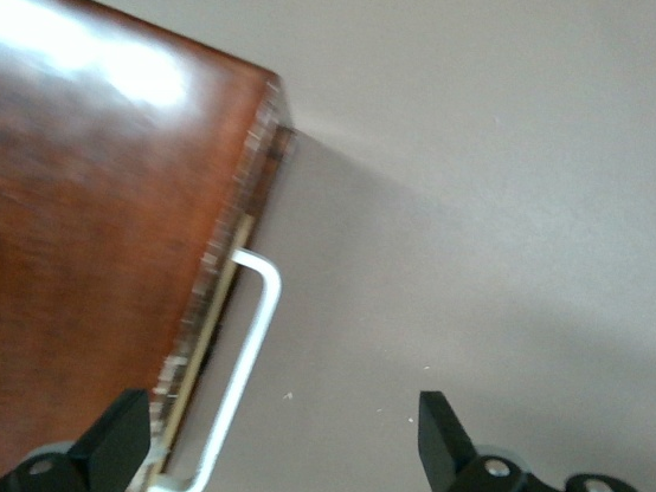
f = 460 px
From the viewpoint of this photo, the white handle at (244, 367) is 29 cm away.
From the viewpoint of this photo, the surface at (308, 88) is 40 cm away.
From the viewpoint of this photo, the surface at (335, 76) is 40 cm away.
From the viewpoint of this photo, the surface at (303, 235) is 42 cm away.
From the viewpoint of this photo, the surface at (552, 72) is 41 cm away.
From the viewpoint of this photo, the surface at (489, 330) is 44 cm away.
